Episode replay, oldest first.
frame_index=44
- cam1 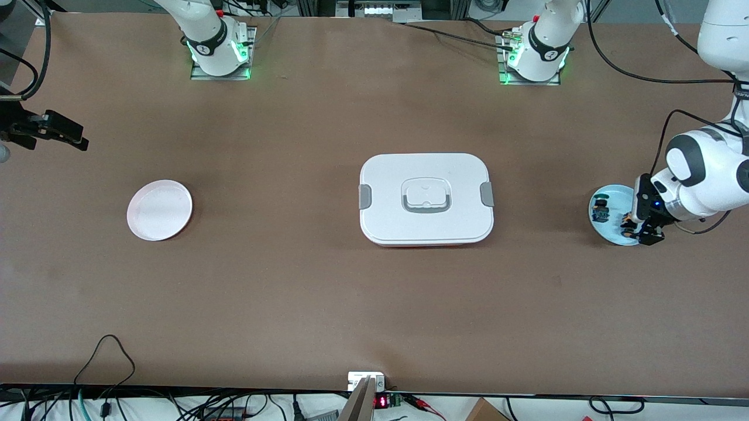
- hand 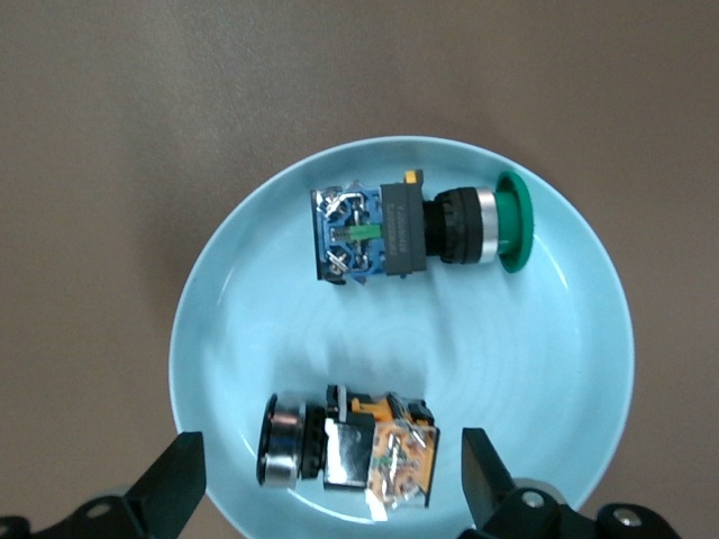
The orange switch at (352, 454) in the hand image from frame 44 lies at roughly 6 in from the camera.
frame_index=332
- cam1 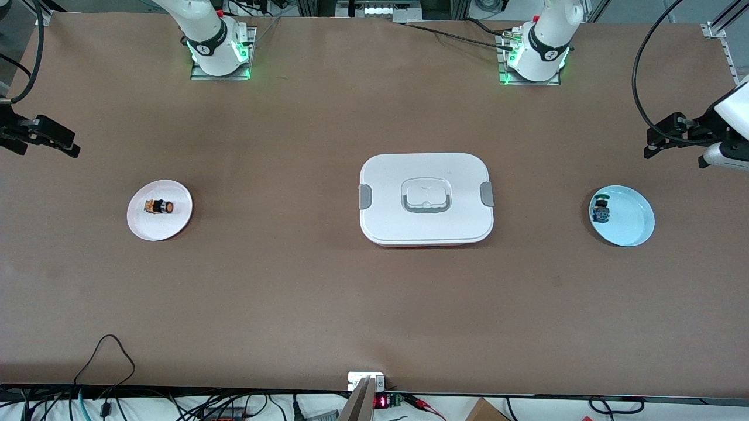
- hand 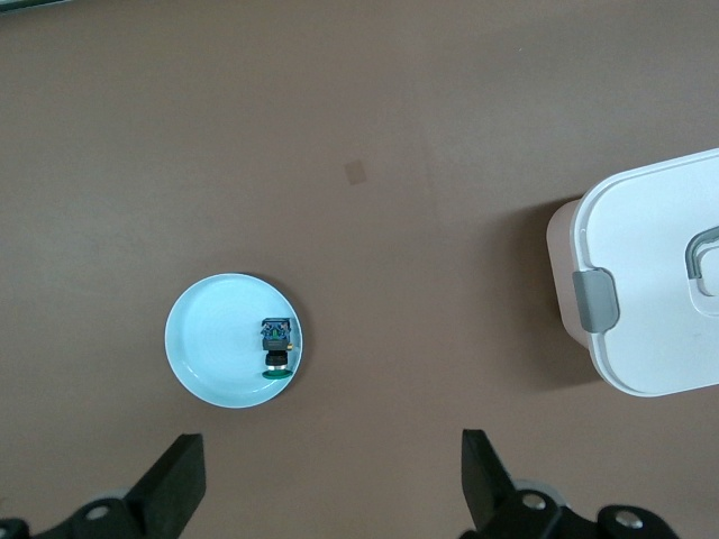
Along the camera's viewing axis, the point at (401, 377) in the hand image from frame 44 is 7 in out.
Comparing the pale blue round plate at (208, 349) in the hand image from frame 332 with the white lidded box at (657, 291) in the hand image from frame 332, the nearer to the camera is the white lidded box.
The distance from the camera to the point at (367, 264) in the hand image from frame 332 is 23 in.
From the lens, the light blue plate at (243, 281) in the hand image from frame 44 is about 7 in away.
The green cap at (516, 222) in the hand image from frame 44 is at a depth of 6 in.
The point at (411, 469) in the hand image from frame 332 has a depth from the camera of 24 in.
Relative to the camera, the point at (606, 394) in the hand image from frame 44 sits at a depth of 7 in.
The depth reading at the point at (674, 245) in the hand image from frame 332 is 17 in.
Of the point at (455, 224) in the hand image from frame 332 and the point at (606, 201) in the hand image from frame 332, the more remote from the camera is the point at (455, 224) in the hand image from frame 332.
